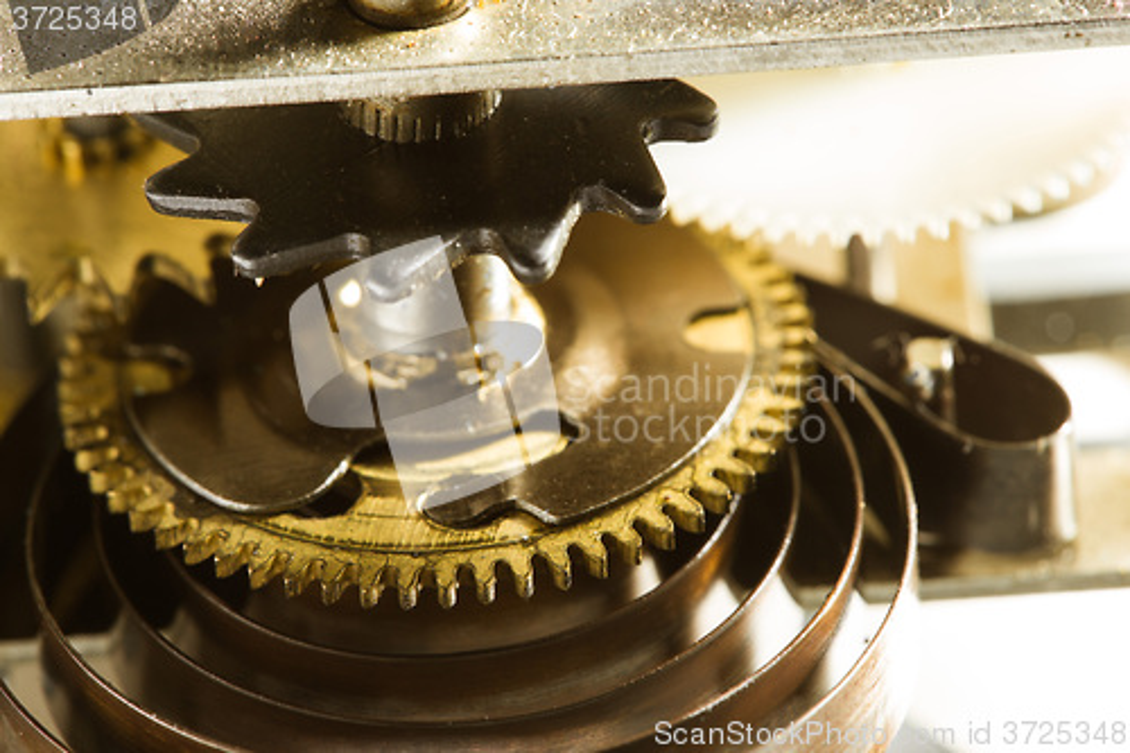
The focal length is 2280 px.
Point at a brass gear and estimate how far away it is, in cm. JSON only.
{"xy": [405, 532], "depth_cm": 9.2}
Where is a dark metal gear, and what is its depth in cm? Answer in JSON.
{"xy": [428, 182], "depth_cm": 8.8}
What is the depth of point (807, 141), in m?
0.11
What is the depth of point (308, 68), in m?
0.08
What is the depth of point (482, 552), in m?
0.09
